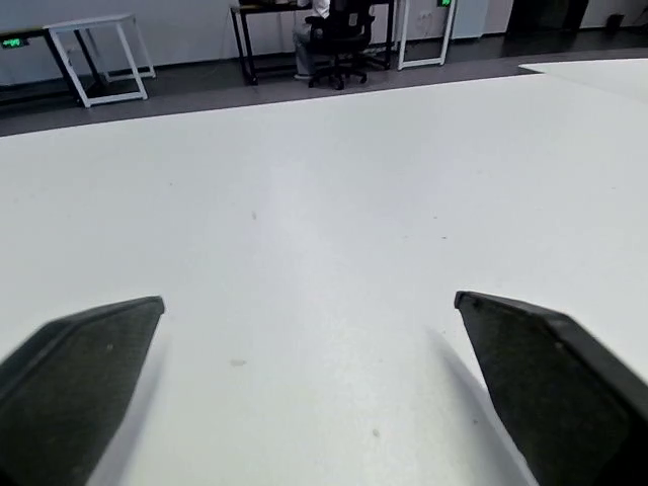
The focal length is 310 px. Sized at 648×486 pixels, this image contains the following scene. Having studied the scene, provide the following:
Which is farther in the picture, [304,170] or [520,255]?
[304,170]

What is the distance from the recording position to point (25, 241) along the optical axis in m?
0.168

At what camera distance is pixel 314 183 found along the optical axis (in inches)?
7.57

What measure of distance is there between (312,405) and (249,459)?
0.87 inches

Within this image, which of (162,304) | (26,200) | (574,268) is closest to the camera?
(162,304)

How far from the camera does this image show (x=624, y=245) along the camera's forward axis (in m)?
0.141

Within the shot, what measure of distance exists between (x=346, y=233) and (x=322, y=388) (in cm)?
8.1

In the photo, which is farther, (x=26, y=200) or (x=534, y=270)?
(x=26, y=200)

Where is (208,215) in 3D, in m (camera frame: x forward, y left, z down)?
(0.174, 0.064, -0.029)

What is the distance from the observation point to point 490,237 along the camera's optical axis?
0.150m

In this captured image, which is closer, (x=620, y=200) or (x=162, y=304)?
(x=162, y=304)

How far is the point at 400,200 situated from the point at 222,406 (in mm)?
137

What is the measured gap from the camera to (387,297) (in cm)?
12.4

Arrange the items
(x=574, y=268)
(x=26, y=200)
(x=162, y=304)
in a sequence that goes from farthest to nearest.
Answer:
(x=26, y=200)
(x=574, y=268)
(x=162, y=304)

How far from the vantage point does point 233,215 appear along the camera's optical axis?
0.568 feet

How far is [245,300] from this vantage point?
129 millimetres

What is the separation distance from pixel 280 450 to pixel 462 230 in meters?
0.127

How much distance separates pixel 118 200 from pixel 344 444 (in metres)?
0.191

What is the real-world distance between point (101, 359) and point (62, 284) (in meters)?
0.104

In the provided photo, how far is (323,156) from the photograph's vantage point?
8.60 inches

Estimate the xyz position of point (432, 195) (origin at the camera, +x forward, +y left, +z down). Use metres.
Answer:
(0.178, -0.065, -0.041)

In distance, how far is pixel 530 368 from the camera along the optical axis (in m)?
0.067

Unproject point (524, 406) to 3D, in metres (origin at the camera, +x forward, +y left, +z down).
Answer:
(0.069, -0.046, 0.031)
